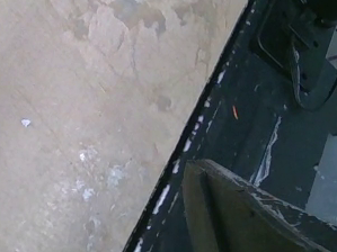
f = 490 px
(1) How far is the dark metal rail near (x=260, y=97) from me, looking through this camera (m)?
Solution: The dark metal rail near (x=260, y=97) sits about 0.408 metres away.
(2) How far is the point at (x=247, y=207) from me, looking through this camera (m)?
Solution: The point at (x=247, y=207) sits about 0.108 metres away.
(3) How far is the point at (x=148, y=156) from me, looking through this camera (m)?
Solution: The point at (x=148, y=156) sits about 0.336 metres away.
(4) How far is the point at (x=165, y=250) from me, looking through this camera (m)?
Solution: The point at (x=165, y=250) sits about 0.323 metres away.
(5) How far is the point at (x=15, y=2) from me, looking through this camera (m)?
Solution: The point at (x=15, y=2) sits about 0.301 metres away.
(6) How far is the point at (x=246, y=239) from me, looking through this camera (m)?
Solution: The point at (x=246, y=239) sits about 0.109 metres away.
